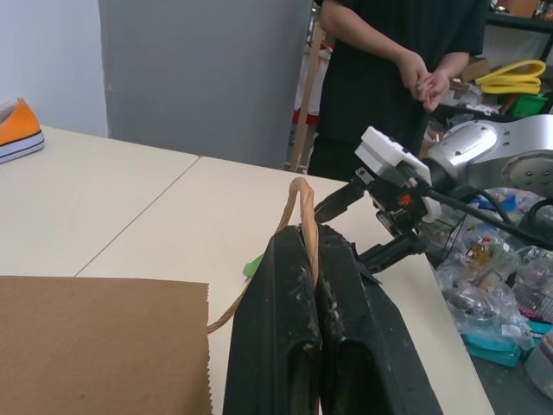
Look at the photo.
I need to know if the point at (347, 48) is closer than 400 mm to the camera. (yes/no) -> no
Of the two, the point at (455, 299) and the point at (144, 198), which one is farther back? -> the point at (455, 299)
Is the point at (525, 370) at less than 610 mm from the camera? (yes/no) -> no
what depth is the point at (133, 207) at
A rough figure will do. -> ~468 mm
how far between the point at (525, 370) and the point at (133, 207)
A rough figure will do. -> ~1315 mm
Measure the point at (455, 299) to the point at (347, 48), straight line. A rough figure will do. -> ~958 mm
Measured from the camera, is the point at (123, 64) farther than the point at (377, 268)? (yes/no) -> yes
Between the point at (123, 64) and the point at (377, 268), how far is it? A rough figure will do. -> ~877 mm
